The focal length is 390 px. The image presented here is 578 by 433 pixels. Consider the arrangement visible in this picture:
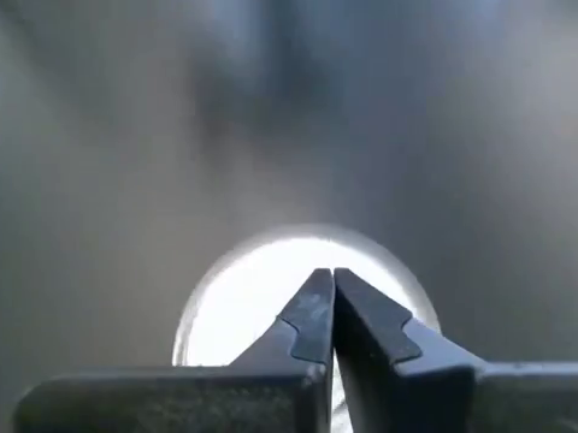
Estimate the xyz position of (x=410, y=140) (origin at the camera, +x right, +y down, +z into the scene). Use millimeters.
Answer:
(59, -37, 188)

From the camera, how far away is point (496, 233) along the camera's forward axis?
0.17 metres

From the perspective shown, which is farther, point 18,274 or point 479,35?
point 479,35

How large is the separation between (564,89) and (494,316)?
4.81 inches

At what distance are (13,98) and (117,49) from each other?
0.212ft

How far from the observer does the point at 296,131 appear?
197mm

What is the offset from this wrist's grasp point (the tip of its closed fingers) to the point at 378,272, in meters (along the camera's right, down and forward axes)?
(0.025, 0.005, 0.057)

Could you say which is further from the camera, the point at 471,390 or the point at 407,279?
the point at 407,279

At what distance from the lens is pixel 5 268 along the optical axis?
0.607 ft

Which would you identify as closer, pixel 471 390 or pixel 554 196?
pixel 471 390

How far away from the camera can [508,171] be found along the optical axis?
17.6cm

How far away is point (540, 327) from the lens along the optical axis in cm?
15.0

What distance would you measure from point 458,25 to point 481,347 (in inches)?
6.65

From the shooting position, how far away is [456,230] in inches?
6.63

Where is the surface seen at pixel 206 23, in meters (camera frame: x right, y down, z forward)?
(-0.049, -0.115, 0.233)

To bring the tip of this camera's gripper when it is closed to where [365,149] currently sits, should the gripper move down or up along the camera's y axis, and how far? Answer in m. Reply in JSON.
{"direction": "up", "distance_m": 0.051}

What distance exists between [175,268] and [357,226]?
8.3 cm

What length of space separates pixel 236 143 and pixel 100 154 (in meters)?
0.07

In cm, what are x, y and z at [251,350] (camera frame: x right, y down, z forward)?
(-0.6, 2.2, 6.4)

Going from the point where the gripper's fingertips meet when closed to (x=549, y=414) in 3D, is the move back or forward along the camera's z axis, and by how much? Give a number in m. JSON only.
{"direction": "back", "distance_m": 0.074}

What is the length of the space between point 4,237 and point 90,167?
0.05 m

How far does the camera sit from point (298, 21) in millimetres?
226

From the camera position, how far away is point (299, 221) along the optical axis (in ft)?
0.58

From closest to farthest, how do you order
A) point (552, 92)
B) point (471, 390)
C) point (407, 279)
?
1. point (471, 390)
2. point (407, 279)
3. point (552, 92)

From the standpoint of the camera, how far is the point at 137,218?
18.8cm

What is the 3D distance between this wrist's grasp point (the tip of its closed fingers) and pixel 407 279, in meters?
0.07

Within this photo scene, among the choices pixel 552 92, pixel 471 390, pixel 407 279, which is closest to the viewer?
pixel 471 390
